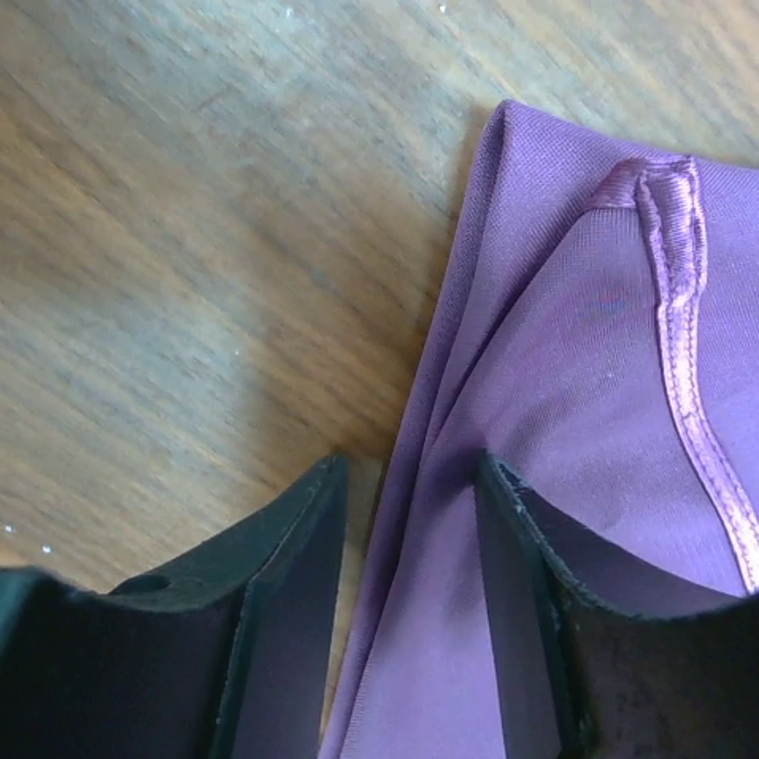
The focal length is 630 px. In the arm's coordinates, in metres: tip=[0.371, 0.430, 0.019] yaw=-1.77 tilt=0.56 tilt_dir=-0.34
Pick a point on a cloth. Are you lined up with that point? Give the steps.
Cloth: at (670, 334)
Where the gripper would land: (406, 464)
Error right in the image: about 0.061 m
Error up in the image: about 0.032 m
Image right, in the arm's axes = (cos(yaw), sin(yaw)) = (cos(-1.77), sin(-1.77)) = (-0.198, -0.980)
Image up, in the arm's axes = (-sin(yaw), cos(yaw)) = (0.980, -0.198)
Move = error right * image right + error up * image up = 0.061 * (-0.198, -0.980) + 0.032 * (0.980, -0.198) = (0.019, -0.066) m
Target = tip + move = (0.371, 0.430) + (0.019, -0.066) = (0.390, 0.364) m
Length of the move = sqrt(0.019^2 + (-0.066)^2) = 0.069 m
Lined up (within 0.02 m)? 0.069 >= 0.02, so no
